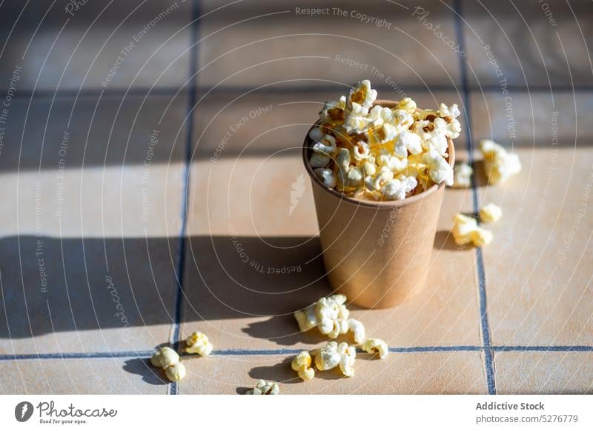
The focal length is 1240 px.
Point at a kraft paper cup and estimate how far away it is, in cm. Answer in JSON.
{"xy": [376, 240], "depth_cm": 74.3}
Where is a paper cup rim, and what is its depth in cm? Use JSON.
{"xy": [372, 203], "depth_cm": 71.4}
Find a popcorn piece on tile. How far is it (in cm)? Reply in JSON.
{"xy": [325, 315], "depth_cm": 77.6}
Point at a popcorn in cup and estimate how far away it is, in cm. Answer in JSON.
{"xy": [378, 191], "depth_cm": 72.1}
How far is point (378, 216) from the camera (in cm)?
72.2
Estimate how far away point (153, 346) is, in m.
0.79
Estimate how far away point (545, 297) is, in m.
0.80
